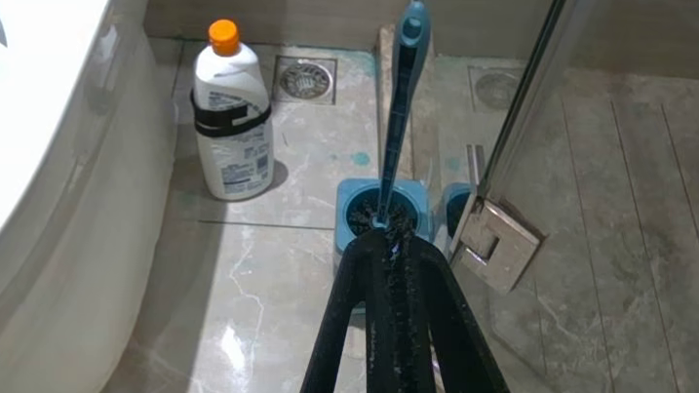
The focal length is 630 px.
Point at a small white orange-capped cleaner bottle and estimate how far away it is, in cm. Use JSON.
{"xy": [229, 120], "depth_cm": 71.6}
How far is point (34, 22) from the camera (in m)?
0.473
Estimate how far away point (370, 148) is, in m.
0.887
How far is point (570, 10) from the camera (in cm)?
32.6
